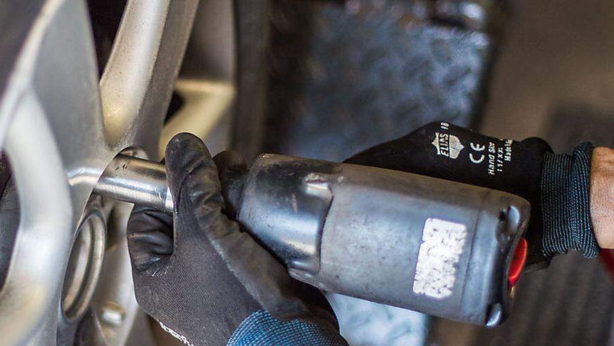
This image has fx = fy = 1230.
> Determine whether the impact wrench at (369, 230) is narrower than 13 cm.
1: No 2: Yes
2
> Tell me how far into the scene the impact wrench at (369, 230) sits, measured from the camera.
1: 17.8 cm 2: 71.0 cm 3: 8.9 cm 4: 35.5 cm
2
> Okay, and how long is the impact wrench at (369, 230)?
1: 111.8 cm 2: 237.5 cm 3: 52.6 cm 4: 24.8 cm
4
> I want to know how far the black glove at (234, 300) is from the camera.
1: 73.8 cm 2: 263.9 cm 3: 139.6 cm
1
